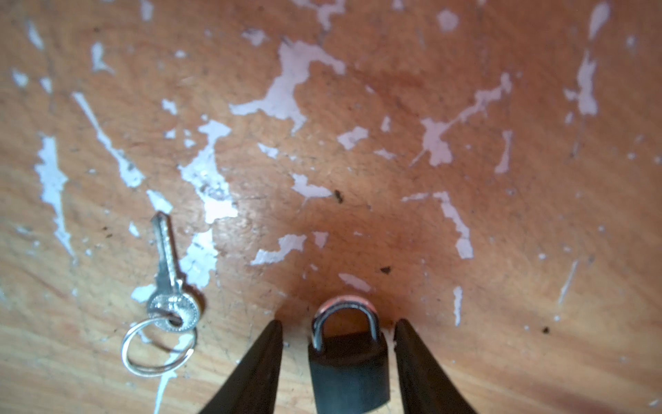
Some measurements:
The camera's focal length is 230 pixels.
For the key at (171, 302), the stationary target, which direction must the dark padlock at (348, 360) be moved horizontally in the image? left
Judging by the photo, is the key at (171, 302) more to the left or more to the right than the silver shackle at (345, 301)? left
